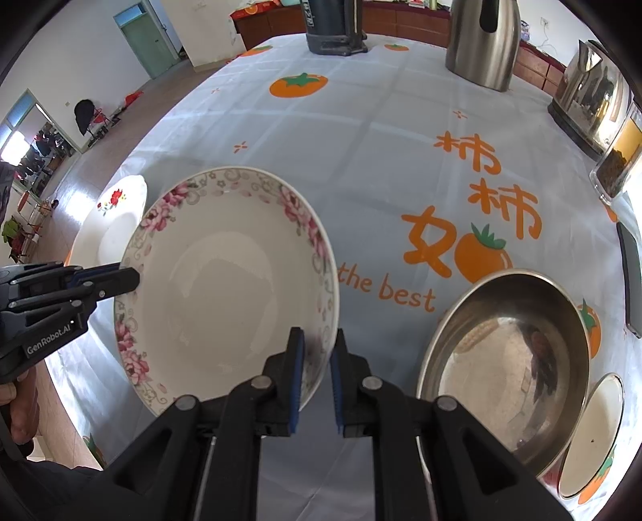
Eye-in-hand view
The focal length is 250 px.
In this image, the depth of the spot at x=165, y=87 is roughly 2679 mm.
The picture puts the spot at x=273, y=277 at a depth of 150 mm.
The straight-line distance between the spot at x=273, y=277 and the spot at x=140, y=312 is 115 mm.
Comparing the spot at x=405, y=363 with the spot at x=276, y=431, the nearer to the camera is the spot at x=276, y=431.
